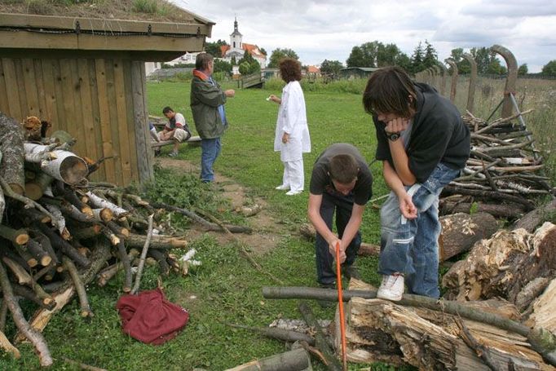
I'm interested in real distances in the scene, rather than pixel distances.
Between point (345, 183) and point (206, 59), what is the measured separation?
15.2 feet

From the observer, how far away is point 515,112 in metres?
7.80

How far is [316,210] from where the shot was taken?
11.9ft

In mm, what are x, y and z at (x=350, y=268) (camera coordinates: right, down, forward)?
(712, 821, 4500)

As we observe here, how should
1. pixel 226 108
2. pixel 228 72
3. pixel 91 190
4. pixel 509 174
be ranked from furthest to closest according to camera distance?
1. pixel 228 72
2. pixel 226 108
3. pixel 509 174
4. pixel 91 190

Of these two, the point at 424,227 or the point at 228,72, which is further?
the point at 228,72

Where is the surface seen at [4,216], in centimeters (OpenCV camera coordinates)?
(-217, 25, 362)

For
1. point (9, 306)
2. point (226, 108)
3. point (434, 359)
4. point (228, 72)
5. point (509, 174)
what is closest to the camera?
point (434, 359)

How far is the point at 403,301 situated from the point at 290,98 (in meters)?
4.47

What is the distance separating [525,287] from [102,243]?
3586 mm

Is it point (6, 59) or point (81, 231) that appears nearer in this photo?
point (81, 231)

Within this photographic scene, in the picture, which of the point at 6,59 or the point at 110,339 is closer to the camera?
the point at 110,339

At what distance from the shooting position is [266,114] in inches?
717

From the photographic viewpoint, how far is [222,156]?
1001cm

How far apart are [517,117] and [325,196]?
512 cm

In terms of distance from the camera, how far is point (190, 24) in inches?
224

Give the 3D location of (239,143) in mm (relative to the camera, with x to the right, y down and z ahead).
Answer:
(-991, -1064, 11664)

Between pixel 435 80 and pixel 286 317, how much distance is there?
55.3 feet

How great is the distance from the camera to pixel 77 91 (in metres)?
5.64

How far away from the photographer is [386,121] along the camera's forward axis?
2.96 m

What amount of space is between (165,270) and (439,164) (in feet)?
8.88

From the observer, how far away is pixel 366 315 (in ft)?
10.3

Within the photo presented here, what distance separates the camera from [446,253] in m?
4.74
